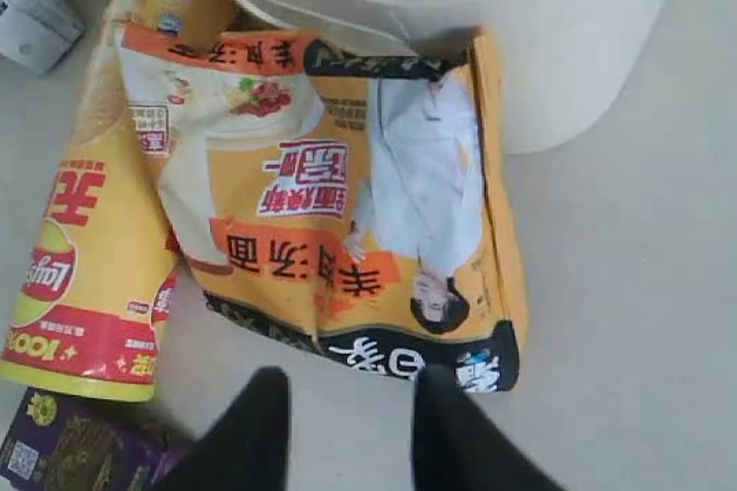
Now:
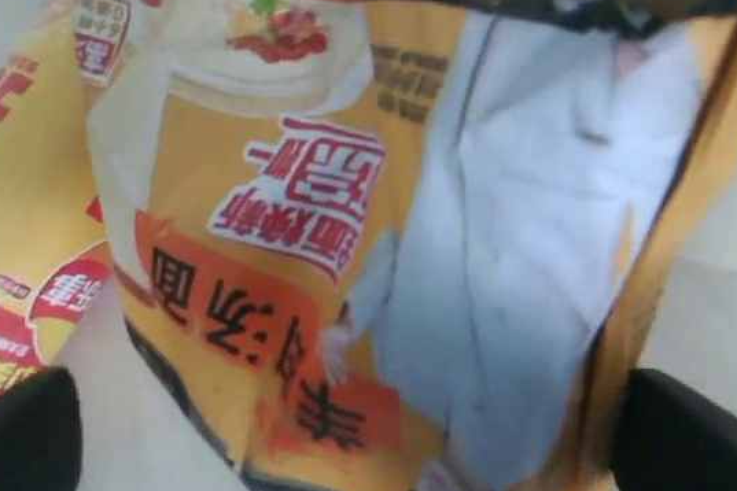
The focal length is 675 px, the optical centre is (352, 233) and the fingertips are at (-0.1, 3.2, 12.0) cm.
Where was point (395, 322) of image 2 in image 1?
[380, 220]
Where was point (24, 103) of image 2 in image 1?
[105, 190]
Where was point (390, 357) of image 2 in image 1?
[382, 236]
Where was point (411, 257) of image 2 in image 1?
[377, 189]
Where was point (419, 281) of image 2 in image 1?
[384, 199]
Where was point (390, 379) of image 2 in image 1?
[385, 246]
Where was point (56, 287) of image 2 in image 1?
[160, 299]
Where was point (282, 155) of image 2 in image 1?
[286, 163]
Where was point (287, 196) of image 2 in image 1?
[297, 183]
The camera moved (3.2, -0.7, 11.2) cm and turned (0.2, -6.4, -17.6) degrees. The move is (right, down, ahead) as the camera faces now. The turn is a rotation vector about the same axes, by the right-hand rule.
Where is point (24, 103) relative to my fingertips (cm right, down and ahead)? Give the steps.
Match in image 1: (105, 190)
Lens distortion: small
Corrected for the turn = (105, 190) rotated by (-0.2, 6.4, 17.6) degrees = (210, 135)
Shift in x = 210 - 24 = 186 px
Pixels from centre = 210 - 352 = -142 px
Depth = (focal length × move right - pixels from centre × move ahead) / shift = (675 × 3.2 - (-142) × 11.2) / 186 = (2160 - (-1590.4)) / 186 = 3750.4 / 186 = 20.2 cm
Right of the camera = (x - centre x) × depth / focal length = (24 - 352) × 20.2 / 675 = -9.8 cm
Down from the camera = (y - centre y) × depth / focal length = (103 - 233) × 20.2 / 675 = -3.9 cm
Offset = (right, down, depth) - fingertips = (-9.8, -3.9, 20.2) - (-0.1, 3.2, 12.0) = (-9.7, -7.1, 8.2) cm
Between the fingers? no
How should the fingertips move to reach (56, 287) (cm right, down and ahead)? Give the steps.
Match in image 1: (160, 299)
Lens distortion: small
Corrected for the turn = (160, 299) rotated by (-0.2, 6.4, 17.6) degrees = (227, 251)
Shift in x = 227 - 56 = 171 px
Pixels from centre = 227 - 352 = -125 px
Depth = (focal length × move right - pixels from centre × move ahead) / shift = (675 × 3.2 - (-125) × 11.2) / 171 = (2160 - (-1400)) / 171 = 3560 / 171 = 20.8 cm
Right of the camera = (x - centre x) × depth / focal length = (56 - 352) × 20.8 / 675 = -9.1 cm
Down from the camera = (y - centre y) × depth / focal length = (287 - 233) × 20.8 / 675 = 1.7 cm
Offset = (right, down, depth) - fingertips = (-9.1, 1.7, 20.8) - (-0.1, 3.2, 12.0) = (-9.0, -1.5, 8.8) cm
Between the fingers? no
